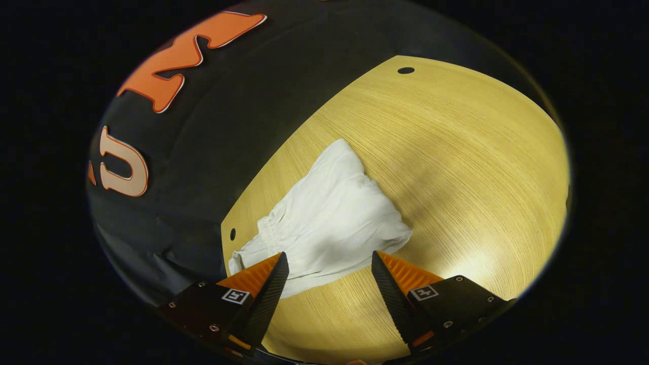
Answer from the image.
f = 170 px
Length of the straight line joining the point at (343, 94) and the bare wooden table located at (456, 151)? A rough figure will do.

roughly 0.40 m

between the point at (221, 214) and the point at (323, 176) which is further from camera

the point at (221, 214)

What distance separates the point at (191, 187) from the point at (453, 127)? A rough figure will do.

roughly 0.73 m

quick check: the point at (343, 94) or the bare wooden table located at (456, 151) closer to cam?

the bare wooden table located at (456, 151)

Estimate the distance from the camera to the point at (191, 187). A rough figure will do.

roughly 0.43 m

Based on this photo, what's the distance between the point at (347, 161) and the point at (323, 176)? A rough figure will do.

roughly 0.05 m

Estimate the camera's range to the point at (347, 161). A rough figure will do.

roughly 0.25 m

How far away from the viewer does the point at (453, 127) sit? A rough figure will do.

roughly 0.20 m

